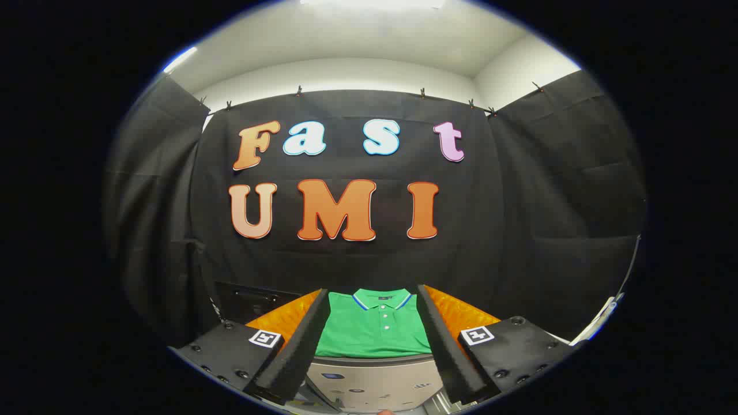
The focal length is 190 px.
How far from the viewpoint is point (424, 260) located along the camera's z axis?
2.907ft

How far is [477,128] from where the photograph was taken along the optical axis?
0.985 meters

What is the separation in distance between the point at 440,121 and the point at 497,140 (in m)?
0.440

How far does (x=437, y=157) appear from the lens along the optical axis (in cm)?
92.2

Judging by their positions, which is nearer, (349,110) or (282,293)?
(282,293)

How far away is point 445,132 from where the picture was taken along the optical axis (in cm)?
94.6

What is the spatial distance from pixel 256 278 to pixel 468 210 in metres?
1.236

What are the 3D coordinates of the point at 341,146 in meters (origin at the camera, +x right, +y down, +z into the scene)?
(-0.169, -0.378, 0.881)

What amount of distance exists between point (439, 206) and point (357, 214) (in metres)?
0.415

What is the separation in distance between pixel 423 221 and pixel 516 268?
70.3cm

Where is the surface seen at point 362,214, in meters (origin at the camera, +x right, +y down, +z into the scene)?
(-0.052, 0.017, 0.857)

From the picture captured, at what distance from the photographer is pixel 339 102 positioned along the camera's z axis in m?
0.910

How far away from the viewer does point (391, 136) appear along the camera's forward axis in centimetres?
91.2

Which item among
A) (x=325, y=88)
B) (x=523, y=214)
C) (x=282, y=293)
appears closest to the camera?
(x=282, y=293)

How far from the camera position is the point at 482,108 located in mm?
1086

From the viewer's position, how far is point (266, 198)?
819 millimetres

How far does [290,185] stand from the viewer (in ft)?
2.740

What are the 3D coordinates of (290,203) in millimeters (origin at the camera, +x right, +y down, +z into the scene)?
(-403, -39, 828)

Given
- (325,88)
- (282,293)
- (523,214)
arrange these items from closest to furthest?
1. (282,293)
2. (523,214)
3. (325,88)

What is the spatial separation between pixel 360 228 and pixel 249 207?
23.41 inches

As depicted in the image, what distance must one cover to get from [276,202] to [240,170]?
1.126 ft

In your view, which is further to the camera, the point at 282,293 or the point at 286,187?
the point at 286,187

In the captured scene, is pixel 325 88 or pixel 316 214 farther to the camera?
pixel 325 88
